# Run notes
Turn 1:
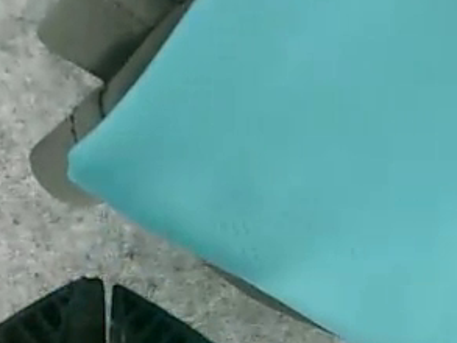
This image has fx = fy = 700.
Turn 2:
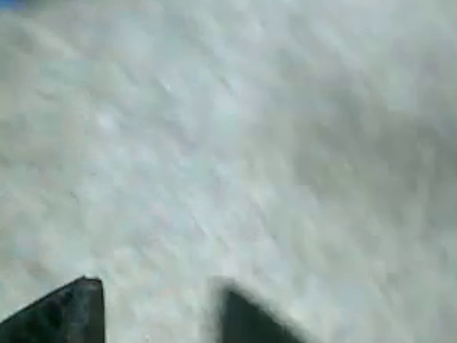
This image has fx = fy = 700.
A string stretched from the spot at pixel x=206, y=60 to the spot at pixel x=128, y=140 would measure 3.2 cm.
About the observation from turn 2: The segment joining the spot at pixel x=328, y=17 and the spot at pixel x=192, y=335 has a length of 10.6 cm.
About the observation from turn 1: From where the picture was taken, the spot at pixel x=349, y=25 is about 10.3 cm away.
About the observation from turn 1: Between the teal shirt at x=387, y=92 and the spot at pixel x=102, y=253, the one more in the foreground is the teal shirt at x=387, y=92.
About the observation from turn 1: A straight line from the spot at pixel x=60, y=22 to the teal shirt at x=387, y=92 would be 6.7 cm long.
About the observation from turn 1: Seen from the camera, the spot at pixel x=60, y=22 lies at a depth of 13.9 cm.
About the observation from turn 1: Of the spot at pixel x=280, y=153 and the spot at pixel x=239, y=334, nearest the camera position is the spot at pixel x=280, y=153.
